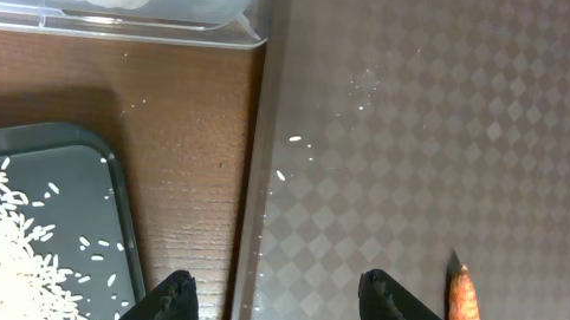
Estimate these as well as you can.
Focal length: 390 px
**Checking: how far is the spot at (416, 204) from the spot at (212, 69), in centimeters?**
15.9 centimeters

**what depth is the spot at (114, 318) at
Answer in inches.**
7.9 inches

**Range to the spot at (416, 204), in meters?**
0.259 meters

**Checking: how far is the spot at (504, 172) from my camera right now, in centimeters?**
28.2 centimeters

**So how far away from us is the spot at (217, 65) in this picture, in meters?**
0.216 meters

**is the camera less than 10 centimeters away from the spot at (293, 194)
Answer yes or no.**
no

